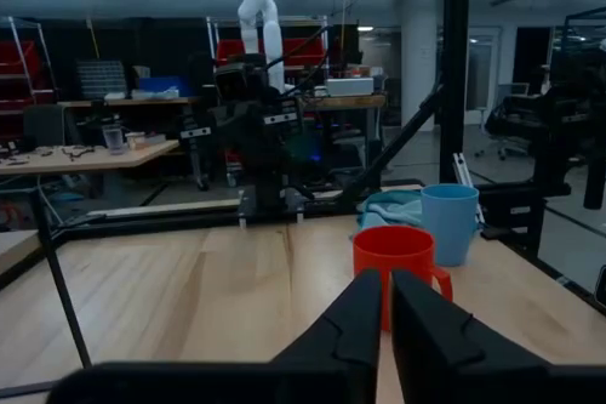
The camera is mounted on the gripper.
The left/right gap between the gripper fingers and the light blue cup measures 11.3 cm to the right.
Depth-wise, along the approach, the handle located at (442, 277) lies in front of the fingers by 22.6 cm.
The gripper's remaining advance to be level with the light blue cup is 39.1 cm.
Measured left/right from the fingertips, the handle located at (442, 277) sits 7.0 cm to the right.
